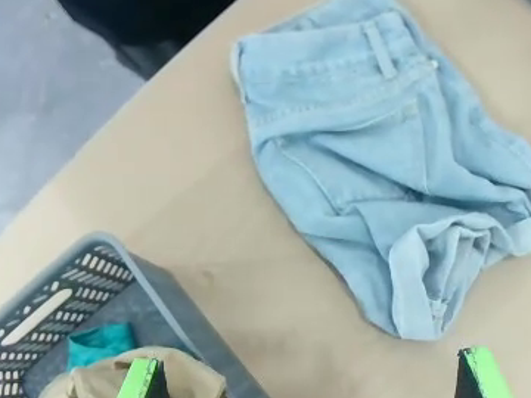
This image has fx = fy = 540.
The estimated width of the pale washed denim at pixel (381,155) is 27.6 cm.
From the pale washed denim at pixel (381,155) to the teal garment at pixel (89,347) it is 31.5 cm.
